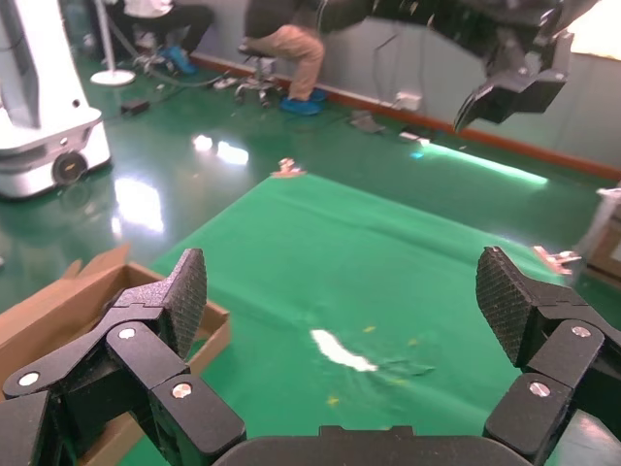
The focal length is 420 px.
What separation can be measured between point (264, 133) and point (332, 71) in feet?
3.031

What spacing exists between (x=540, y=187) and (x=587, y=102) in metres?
0.623

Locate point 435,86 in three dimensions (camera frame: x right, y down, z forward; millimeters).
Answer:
(919, -1075, 3098)

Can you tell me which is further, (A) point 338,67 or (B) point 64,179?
(A) point 338,67

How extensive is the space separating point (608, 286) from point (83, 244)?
7.675 feet

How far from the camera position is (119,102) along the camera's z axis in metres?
3.298

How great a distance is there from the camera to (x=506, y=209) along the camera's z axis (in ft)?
7.748

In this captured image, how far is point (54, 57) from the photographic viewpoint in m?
2.042

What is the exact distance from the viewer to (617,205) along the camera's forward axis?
1.656 meters

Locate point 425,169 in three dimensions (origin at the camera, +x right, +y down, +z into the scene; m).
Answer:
(0.733, -0.404, 2.682)

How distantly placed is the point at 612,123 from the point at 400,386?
287.2 cm

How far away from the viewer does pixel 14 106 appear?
207.5 cm

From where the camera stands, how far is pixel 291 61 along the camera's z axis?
10.656 ft

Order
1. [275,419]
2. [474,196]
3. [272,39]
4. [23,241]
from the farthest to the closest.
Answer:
[272,39] > [474,196] > [23,241] > [275,419]

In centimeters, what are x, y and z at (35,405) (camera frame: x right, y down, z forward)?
(-5.7, 3.5, 8.6)

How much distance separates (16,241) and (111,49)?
2.622 m

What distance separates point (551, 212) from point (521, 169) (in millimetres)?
509

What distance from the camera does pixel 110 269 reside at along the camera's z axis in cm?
58.6

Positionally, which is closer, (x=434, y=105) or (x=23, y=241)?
(x=23, y=241)

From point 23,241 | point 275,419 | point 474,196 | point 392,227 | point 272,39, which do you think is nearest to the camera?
point 275,419

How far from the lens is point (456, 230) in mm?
790

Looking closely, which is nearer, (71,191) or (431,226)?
(431,226)

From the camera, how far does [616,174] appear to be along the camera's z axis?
8.881ft
